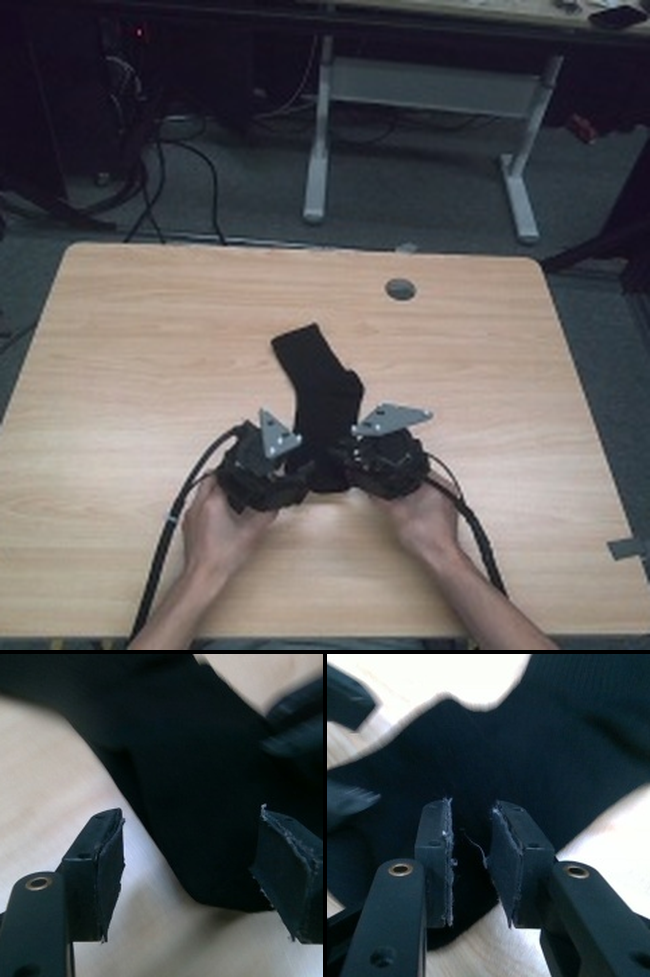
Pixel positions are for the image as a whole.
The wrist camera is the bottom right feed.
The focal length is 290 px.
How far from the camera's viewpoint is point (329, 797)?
0.087m

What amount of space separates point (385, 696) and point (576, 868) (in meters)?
0.155

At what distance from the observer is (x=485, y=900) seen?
103 mm

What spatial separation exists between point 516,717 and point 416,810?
0.080 meters

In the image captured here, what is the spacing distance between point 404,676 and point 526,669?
7.8cm

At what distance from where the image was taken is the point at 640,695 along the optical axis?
0.181 meters

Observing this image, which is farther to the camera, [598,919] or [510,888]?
[510,888]

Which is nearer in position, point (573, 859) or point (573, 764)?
point (573, 859)

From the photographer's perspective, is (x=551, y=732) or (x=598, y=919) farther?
(x=551, y=732)

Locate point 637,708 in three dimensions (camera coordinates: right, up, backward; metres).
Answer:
(0.082, 0.060, -0.175)

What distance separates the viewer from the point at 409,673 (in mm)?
184

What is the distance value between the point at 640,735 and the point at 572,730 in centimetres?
3.3

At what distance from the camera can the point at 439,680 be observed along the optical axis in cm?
18.4

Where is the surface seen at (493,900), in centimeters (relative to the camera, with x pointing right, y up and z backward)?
(0.1, -3.0, -10.3)

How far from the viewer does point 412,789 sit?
130 mm

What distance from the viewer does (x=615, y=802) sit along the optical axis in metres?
0.141

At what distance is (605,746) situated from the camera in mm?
157
